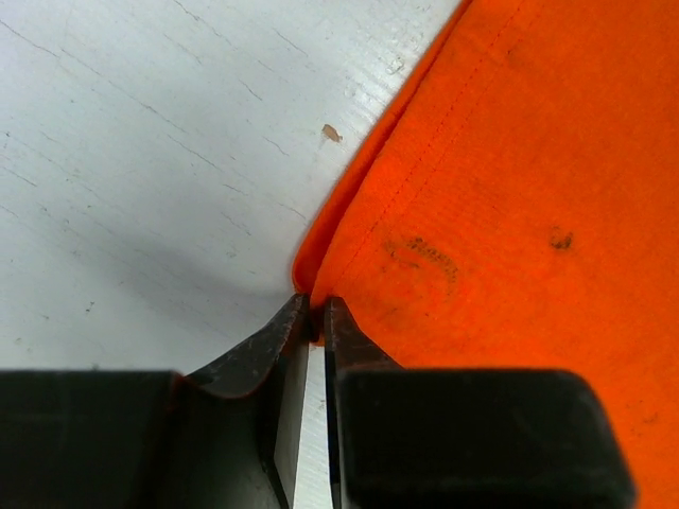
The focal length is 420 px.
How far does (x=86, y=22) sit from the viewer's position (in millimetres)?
125

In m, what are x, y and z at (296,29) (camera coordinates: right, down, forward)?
(-0.011, -0.070, 0.127)

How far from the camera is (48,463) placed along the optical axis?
0.031m

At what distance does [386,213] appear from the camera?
0.474ft

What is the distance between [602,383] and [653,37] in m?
0.127

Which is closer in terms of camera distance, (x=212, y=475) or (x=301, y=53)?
(x=212, y=475)

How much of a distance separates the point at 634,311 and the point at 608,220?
0.041m

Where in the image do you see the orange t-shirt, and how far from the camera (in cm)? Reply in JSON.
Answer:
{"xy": [509, 179], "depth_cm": 14.2}

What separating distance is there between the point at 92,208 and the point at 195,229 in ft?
0.117

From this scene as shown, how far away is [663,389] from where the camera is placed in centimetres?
17.1

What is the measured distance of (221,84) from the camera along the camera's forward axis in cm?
13.1

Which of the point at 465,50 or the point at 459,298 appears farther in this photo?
the point at 459,298

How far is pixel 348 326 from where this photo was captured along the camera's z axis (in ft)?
0.365

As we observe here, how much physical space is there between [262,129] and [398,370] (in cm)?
11.6

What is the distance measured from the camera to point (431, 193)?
0.143m

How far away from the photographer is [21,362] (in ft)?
0.528

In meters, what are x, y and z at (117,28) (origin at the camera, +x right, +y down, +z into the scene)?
(-0.065, -0.070, 0.125)

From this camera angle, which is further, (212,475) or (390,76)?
(390,76)
